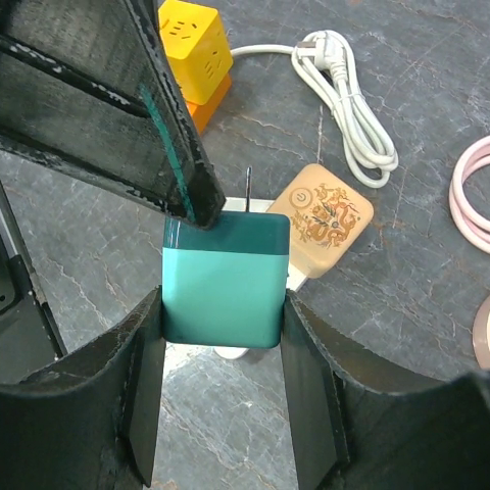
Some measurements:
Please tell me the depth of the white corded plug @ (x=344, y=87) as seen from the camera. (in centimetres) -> about 36.0 cm
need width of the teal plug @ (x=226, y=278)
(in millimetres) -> about 40 mm
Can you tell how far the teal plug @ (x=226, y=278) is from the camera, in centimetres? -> about 12.8 cm
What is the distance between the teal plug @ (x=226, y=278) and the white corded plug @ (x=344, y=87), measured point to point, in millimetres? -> about 298 mm
